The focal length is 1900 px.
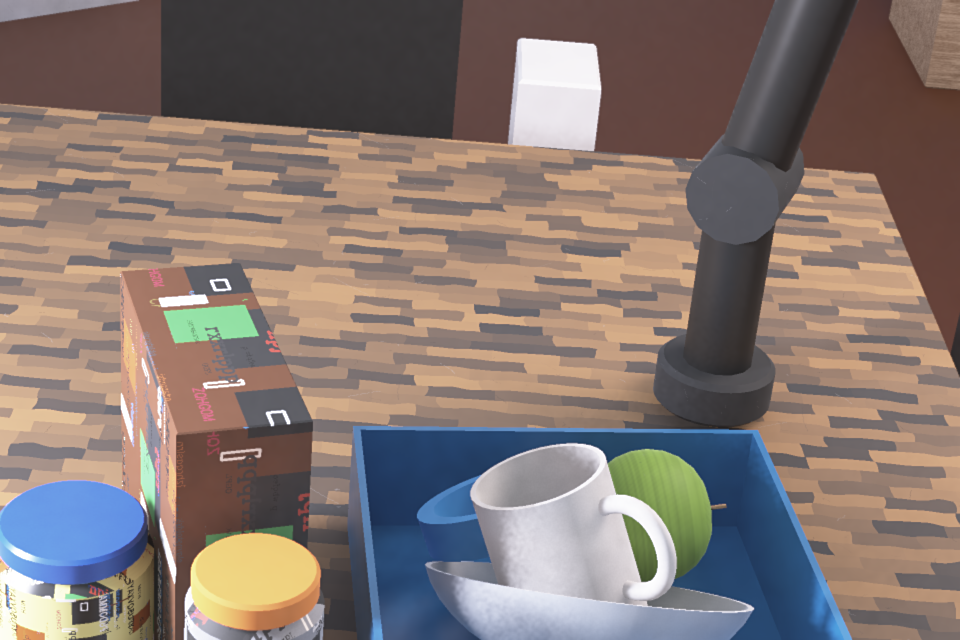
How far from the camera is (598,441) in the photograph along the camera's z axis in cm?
120.6

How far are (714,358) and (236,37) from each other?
5.715ft

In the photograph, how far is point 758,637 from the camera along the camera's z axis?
1.147m

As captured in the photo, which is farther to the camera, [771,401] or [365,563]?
[771,401]

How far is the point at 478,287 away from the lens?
1.528 m

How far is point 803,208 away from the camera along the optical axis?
5.630 ft

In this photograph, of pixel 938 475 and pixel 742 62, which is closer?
pixel 938 475

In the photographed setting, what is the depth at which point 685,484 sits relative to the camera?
1123mm

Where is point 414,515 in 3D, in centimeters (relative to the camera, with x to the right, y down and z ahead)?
(-4.2, 12.5, 121.8)

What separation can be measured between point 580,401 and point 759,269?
0.164 meters

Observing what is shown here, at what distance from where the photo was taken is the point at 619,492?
3.675 feet

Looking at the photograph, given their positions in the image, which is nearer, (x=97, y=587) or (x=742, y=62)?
(x=97, y=587)

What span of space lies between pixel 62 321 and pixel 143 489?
41.0cm

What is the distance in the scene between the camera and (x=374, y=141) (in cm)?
177.1

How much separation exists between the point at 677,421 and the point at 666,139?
7.860ft

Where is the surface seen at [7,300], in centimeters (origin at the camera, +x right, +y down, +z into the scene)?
(-35.9, -1.5, 144.6)

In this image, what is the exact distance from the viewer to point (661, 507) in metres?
1.112
